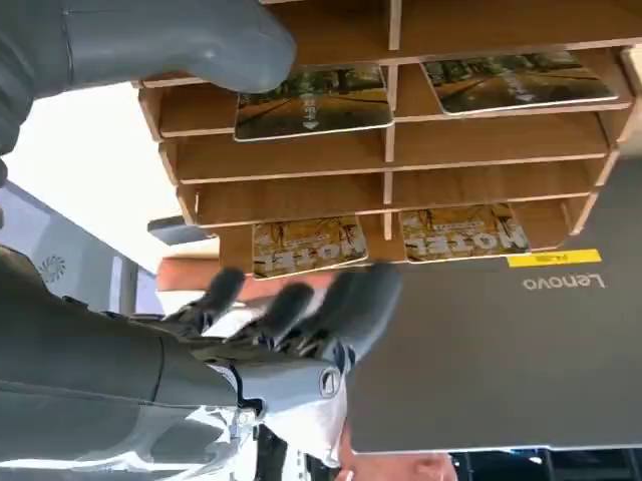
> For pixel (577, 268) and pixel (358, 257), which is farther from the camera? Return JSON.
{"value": "pixel (577, 268)"}
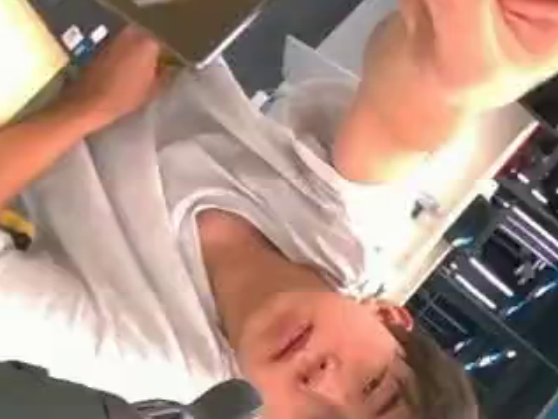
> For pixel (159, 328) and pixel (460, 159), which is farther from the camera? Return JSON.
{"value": "pixel (460, 159)"}
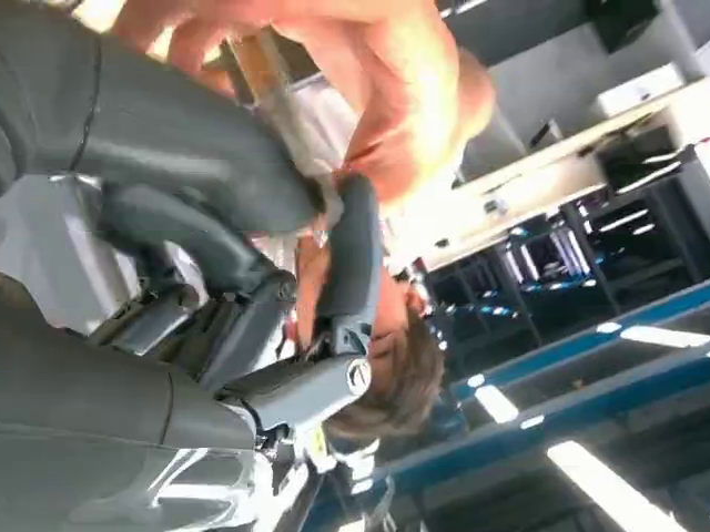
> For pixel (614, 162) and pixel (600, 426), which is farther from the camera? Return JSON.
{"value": "pixel (600, 426)"}
